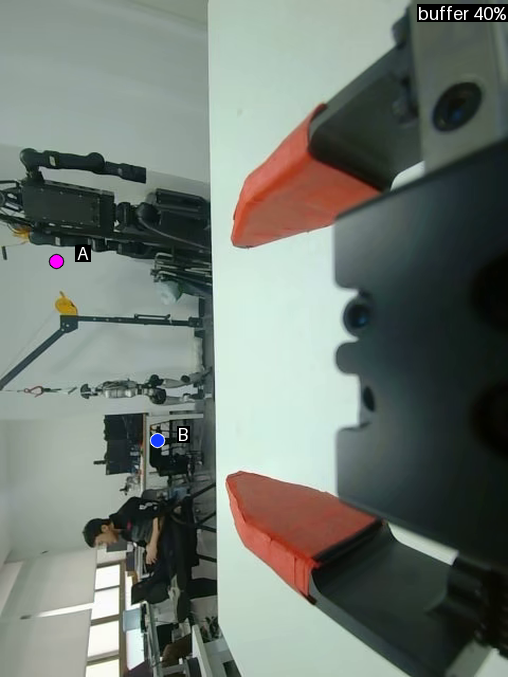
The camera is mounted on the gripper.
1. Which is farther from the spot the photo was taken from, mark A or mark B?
Probably mark B.
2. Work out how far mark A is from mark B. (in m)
That's roughly 2.07 m.
